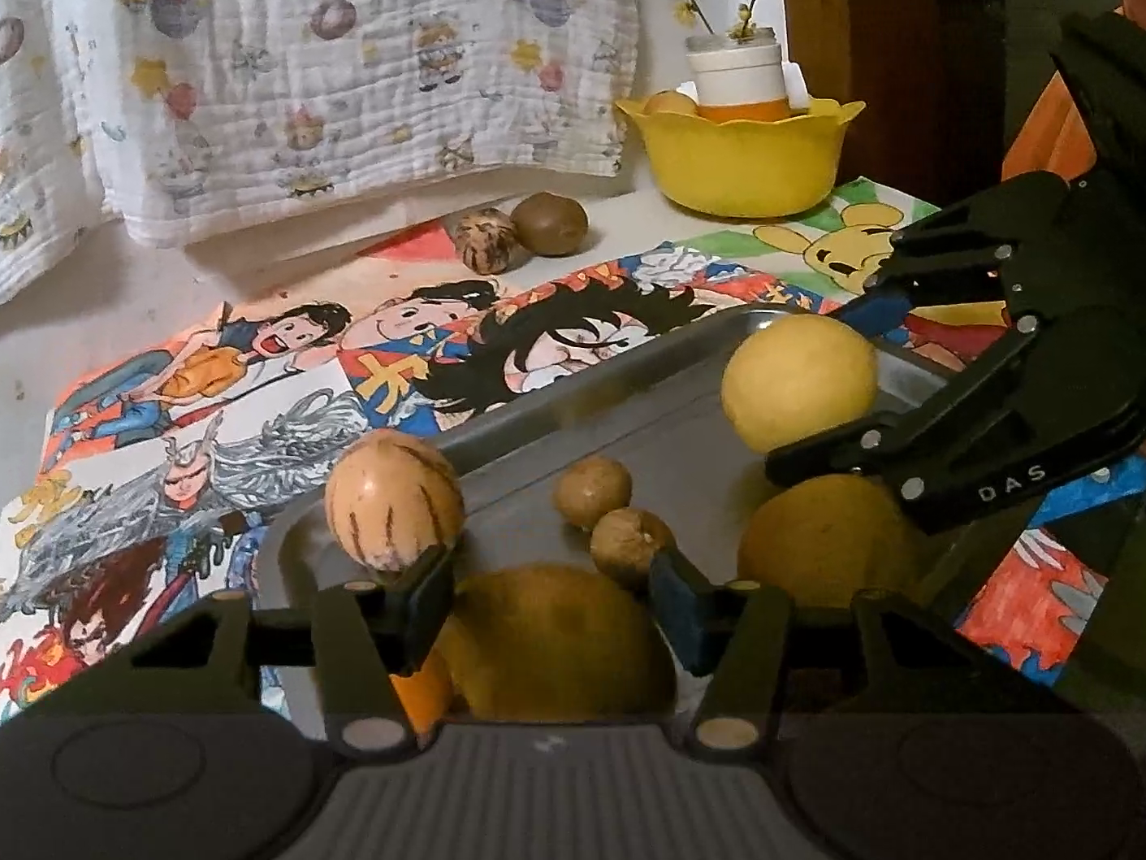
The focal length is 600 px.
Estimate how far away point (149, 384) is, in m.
0.379
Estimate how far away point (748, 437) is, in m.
0.214
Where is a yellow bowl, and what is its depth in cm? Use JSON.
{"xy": [750, 169], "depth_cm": 43.1}
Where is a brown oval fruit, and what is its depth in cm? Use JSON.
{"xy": [592, 488], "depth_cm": 21.8}
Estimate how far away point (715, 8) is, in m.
0.528
